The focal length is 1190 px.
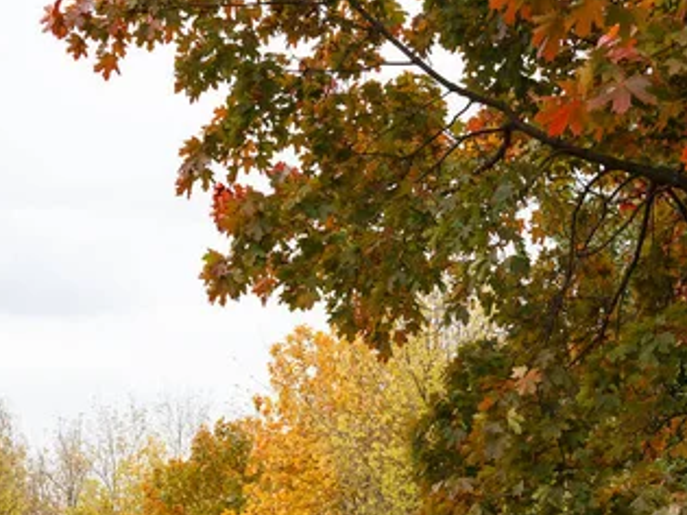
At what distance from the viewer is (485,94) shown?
7198mm

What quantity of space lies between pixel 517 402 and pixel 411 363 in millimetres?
15277

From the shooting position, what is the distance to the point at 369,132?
768cm

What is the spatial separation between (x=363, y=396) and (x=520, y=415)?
50.2ft

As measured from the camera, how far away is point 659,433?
677 centimetres

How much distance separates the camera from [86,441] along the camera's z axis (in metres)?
56.4

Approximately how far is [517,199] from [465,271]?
1.63ft

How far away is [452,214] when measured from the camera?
20.4ft

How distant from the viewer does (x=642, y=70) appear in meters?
4.30

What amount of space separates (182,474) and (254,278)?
63.5 feet

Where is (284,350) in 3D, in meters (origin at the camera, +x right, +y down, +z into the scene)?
(-1.06, 1.68, 21.61)

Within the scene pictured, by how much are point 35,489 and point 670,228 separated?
5060 cm

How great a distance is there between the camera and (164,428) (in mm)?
54294

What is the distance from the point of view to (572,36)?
7.20 m

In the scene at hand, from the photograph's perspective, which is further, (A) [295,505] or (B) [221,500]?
(B) [221,500]

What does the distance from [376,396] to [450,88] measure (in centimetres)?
1440

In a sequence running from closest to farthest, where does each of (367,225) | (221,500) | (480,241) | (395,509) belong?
(480,241) → (367,225) → (395,509) → (221,500)

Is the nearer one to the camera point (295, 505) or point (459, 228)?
point (459, 228)

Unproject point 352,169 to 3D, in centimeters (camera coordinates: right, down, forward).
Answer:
(6, -54, 738)

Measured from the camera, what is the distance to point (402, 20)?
808 cm

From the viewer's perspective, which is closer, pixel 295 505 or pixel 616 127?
pixel 616 127

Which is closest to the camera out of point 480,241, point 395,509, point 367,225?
point 480,241

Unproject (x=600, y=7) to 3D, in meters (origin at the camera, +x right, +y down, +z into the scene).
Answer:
(0.79, -0.76, 3.63)
